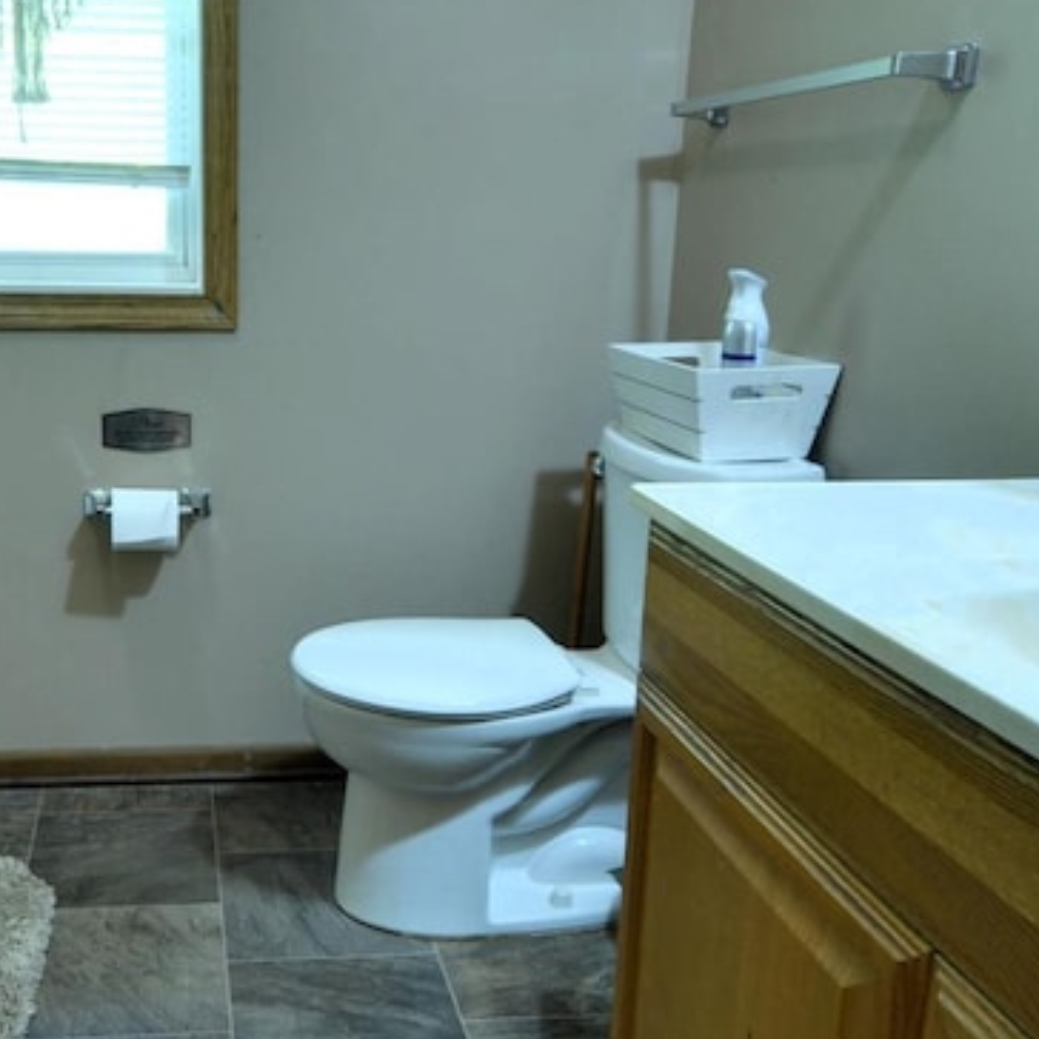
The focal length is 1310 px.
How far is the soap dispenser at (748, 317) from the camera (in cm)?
184.2
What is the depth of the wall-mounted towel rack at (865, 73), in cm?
155.2
